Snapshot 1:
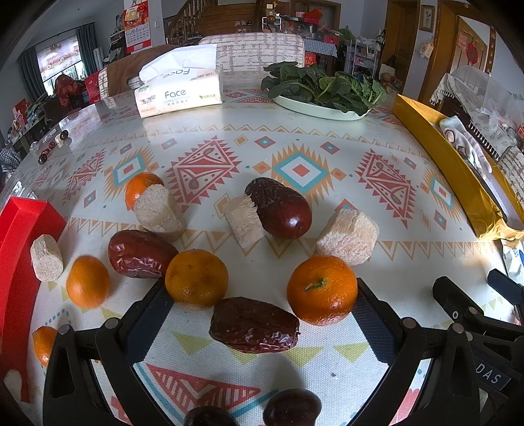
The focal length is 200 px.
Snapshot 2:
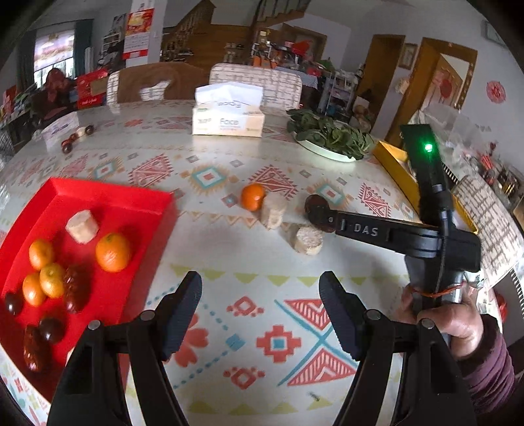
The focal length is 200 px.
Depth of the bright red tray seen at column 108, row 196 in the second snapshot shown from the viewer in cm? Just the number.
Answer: 19.1
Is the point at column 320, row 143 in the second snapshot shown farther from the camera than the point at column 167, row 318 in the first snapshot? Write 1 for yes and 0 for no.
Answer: 1
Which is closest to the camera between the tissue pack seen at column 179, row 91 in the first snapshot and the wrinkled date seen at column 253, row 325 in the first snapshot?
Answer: wrinkled date
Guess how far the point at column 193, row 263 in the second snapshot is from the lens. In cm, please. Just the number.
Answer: 18.2
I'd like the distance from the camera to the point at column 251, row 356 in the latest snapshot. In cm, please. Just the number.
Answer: 13.3
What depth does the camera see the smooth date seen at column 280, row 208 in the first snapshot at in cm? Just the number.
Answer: 11.5
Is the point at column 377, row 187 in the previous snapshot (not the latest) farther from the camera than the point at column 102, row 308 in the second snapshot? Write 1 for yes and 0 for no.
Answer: 1
